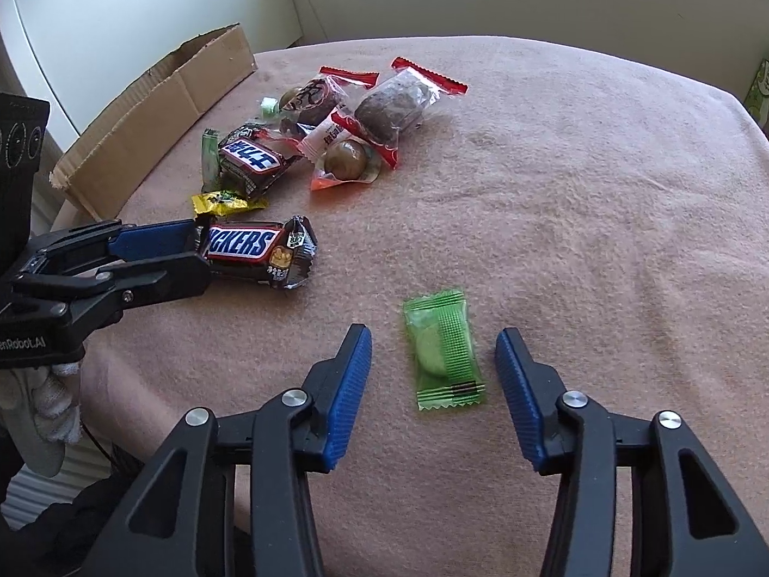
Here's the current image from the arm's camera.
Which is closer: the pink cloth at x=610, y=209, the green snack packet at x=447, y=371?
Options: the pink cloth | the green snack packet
the green snack packet
